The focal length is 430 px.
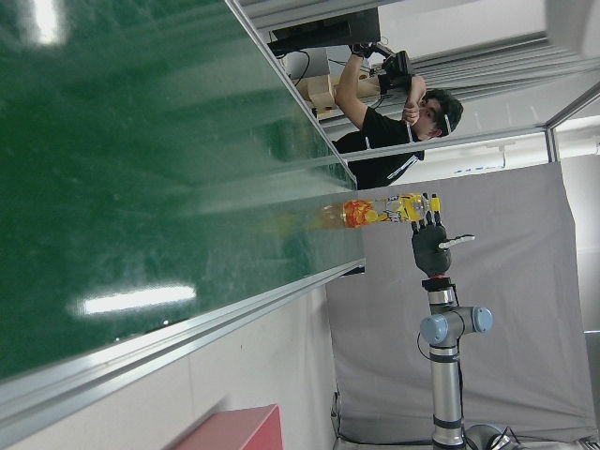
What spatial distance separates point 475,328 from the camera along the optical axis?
47.39 inches

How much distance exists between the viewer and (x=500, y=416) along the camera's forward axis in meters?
1.58

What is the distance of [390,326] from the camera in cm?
168.7

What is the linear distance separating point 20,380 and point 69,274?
0.04 m

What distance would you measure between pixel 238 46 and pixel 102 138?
240 mm

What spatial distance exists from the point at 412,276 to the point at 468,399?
0.50 metres

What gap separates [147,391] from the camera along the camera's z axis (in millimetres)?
535

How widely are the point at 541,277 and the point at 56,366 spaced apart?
172.2 centimetres

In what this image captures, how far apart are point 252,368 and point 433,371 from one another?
580 mm

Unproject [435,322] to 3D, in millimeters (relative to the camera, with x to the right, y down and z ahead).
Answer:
(359, 262, 1162)

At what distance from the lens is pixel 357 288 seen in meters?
1.72

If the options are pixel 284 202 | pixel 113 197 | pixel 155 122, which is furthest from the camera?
pixel 284 202

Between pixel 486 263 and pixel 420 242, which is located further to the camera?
pixel 486 263

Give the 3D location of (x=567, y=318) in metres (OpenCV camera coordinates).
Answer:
(0.955, 0.337, 1.550)

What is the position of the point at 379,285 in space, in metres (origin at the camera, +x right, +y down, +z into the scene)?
(0.304, 0.239, 1.698)

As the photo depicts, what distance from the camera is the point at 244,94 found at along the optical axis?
382 millimetres

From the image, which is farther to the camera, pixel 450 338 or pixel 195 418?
pixel 450 338

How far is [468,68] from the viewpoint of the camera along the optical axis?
8.769 ft

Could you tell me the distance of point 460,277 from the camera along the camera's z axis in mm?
1635

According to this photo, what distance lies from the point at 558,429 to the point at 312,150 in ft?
4.87

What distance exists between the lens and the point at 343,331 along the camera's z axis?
173.0 centimetres

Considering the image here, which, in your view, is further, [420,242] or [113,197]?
[420,242]

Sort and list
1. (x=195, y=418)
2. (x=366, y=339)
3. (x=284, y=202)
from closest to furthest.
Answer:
1. (x=284, y=202)
2. (x=195, y=418)
3. (x=366, y=339)
